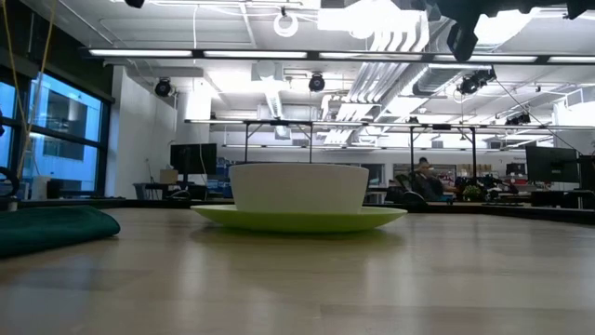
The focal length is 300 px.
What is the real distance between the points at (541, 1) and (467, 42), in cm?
9.0
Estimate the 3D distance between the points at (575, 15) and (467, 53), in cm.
12.8
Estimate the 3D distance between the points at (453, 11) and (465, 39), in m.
0.07
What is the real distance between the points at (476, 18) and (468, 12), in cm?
2.9
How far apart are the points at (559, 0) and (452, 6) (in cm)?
13.4
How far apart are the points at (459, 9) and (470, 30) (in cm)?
4.9
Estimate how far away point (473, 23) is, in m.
0.42
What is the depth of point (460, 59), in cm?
45.0
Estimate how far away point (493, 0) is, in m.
0.39
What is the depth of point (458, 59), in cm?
45.0
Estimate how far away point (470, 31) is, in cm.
42.8
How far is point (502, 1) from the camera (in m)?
0.38
